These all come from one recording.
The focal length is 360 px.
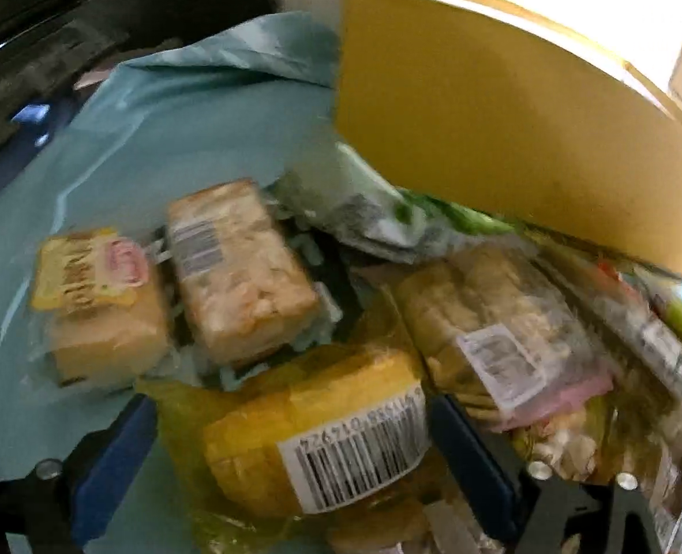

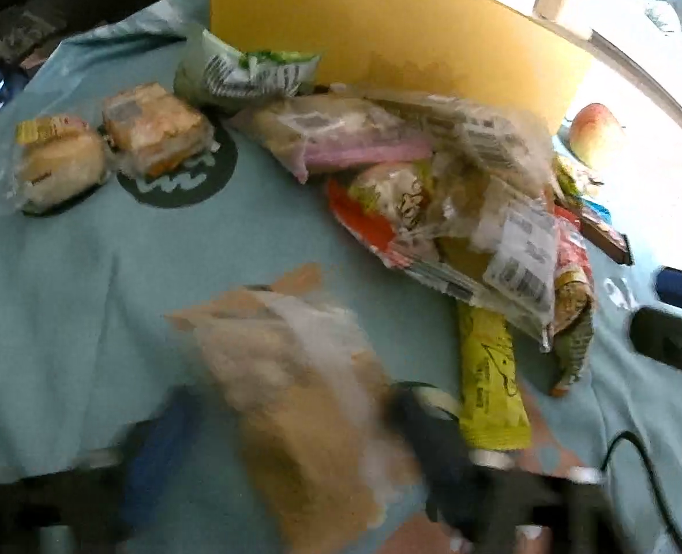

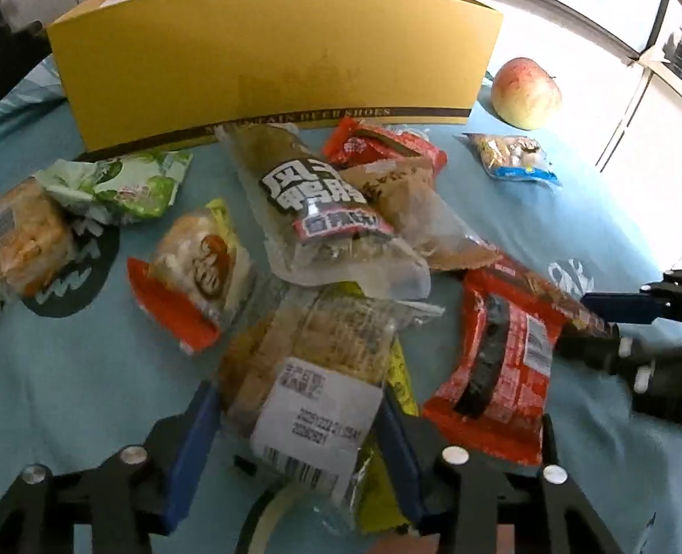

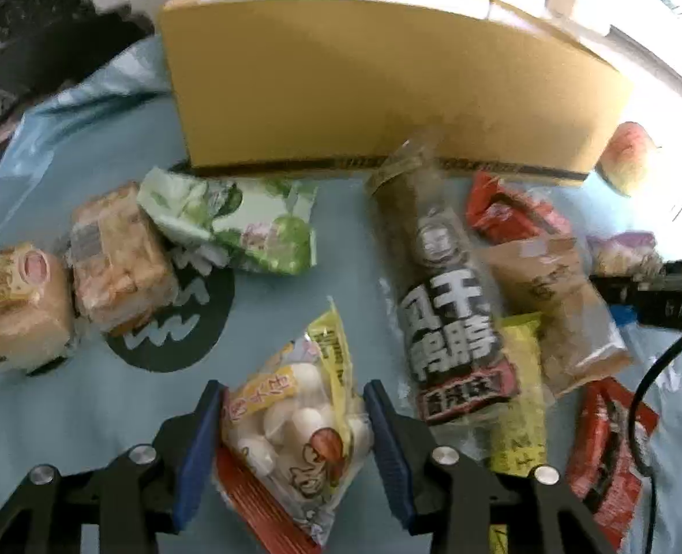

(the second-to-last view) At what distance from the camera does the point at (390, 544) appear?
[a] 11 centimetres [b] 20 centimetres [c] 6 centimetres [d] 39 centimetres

[a] 11 centimetres

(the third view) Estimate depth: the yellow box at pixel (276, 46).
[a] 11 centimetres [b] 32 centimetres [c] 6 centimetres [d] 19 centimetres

[d] 19 centimetres

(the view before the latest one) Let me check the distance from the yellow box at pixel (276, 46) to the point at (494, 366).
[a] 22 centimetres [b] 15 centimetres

[a] 22 centimetres

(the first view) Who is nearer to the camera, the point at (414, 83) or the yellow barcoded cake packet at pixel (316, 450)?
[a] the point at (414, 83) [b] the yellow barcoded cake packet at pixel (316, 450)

[b] the yellow barcoded cake packet at pixel (316, 450)

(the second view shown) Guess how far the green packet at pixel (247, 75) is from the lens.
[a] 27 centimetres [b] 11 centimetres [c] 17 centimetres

[c] 17 centimetres

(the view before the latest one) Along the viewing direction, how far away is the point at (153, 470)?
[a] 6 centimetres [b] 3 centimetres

[a] 6 centimetres

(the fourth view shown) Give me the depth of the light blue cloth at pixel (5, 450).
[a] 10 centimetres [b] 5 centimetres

[a] 10 centimetres

